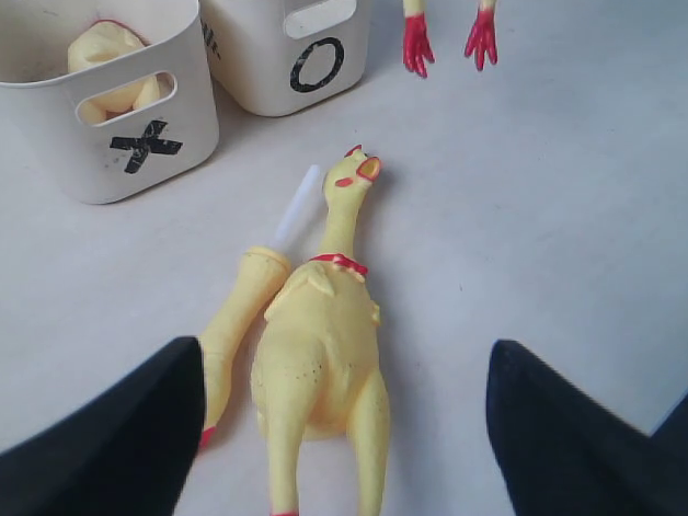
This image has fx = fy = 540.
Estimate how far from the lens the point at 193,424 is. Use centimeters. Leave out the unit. 11.2
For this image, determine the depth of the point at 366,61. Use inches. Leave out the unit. 25.0
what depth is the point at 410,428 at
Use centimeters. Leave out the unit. 38.2
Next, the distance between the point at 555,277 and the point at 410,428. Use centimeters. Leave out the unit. 18.0
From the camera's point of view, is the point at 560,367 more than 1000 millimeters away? No
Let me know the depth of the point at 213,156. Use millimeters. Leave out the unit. 540
